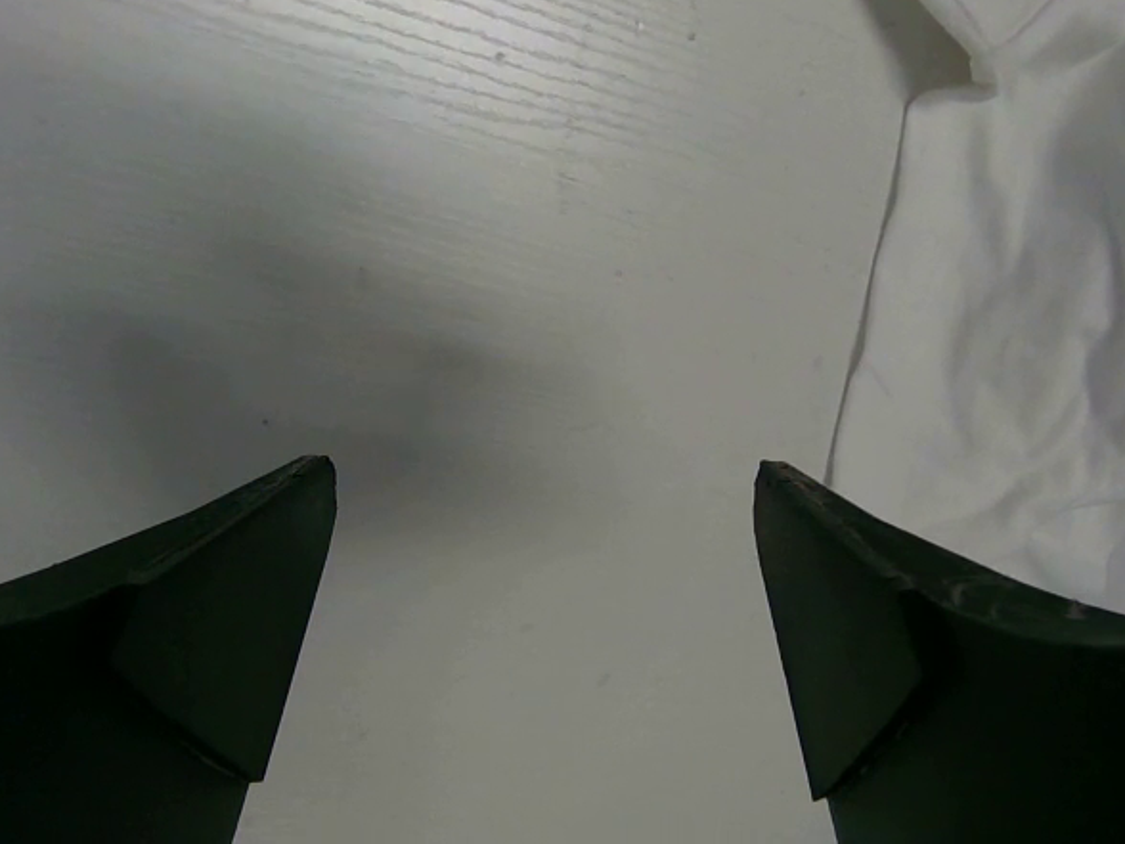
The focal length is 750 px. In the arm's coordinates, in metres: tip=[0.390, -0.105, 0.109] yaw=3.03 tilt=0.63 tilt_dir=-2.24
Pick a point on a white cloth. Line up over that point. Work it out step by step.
White cloth: pixel (1022, 383)
Spot straight below the gripper: (442, 347)
Error right in the image ≈ 0.235 m
Error up in the image ≈ -0.038 m
Image right, in the arm's axes = (cos(yaw), sin(yaw)) = (cos(3.03), sin(3.03)) = (-0.994, 0.111)
Image up, in the arm's axes = (-sin(yaw), cos(yaw)) = (-0.111, -0.994)
Move = error right × image right + error up × image up = 0.235 × (-0.994, 0.111) + (-0.038) × (-0.111, -0.994) = (-0.229, 0.064) m
Goal = tip + move = (0.390, -0.105) + (-0.229, 0.064) = (0.161, -0.041) m
Length of the move = √((-0.229)² + 0.064²) = 0.238 m
Lined up before moving (within 0.02 m)? 0.238 ≥ 0.02, so no
